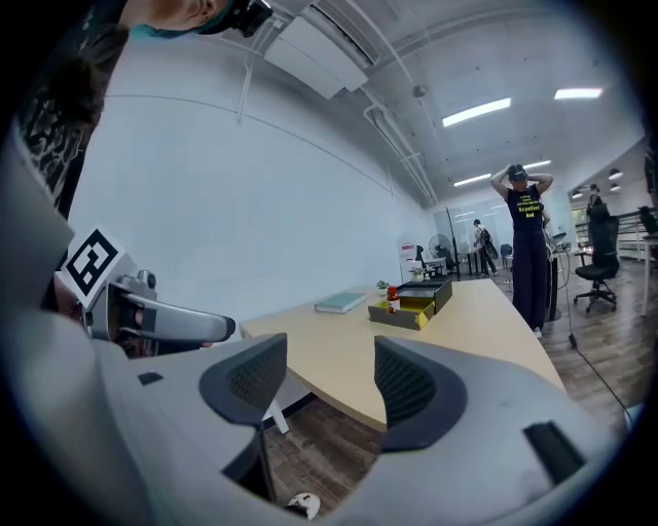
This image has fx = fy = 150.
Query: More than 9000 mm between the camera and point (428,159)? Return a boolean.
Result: false
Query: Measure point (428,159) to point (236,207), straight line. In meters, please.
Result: approx. 5.399 m
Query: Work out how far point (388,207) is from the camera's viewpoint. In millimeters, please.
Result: approx. 2453 mm
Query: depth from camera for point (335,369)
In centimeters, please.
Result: approx. 29.3 cm
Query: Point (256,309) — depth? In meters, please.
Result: approx. 0.791 m
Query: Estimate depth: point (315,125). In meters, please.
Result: approx. 1.431 m
